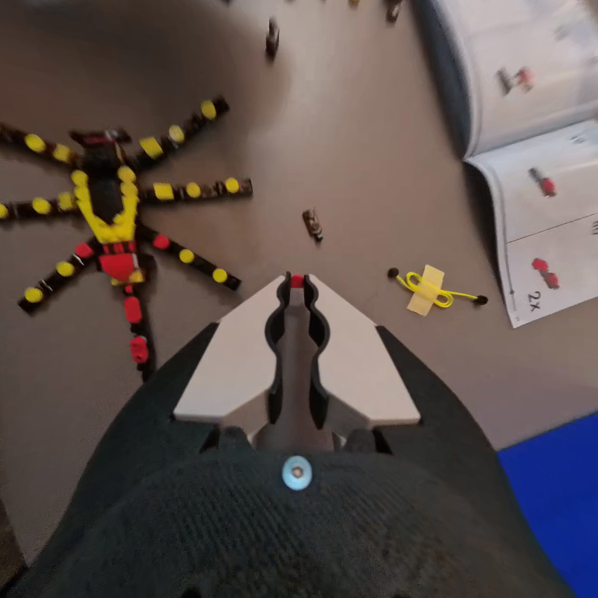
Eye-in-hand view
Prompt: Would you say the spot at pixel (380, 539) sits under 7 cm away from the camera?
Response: Yes.

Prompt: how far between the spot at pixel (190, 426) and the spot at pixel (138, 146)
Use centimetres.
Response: About 17.8 cm.

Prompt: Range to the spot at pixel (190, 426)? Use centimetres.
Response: About 6.2 cm.

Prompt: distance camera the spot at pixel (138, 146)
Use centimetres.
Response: About 16.0 cm.

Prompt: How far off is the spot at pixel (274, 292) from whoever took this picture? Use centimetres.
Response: About 11.3 cm.

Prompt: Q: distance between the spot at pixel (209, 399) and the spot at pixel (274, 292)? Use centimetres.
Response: About 5.6 cm.

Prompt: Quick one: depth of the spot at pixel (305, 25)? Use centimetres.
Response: About 16.7 cm.

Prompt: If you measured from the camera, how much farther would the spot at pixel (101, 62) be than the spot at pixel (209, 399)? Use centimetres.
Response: About 8.8 cm.

